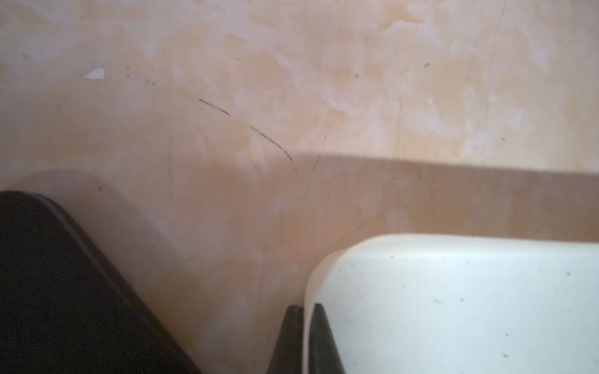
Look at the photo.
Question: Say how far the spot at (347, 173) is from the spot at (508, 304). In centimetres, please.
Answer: 10.4 centimetres

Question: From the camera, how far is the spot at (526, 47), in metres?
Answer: 0.138 metres

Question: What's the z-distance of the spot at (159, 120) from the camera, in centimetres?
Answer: 9.7 centimetres

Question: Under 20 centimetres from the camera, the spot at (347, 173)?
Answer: Yes

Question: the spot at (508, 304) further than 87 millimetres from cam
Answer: Yes

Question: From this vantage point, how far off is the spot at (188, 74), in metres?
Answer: 0.101 metres

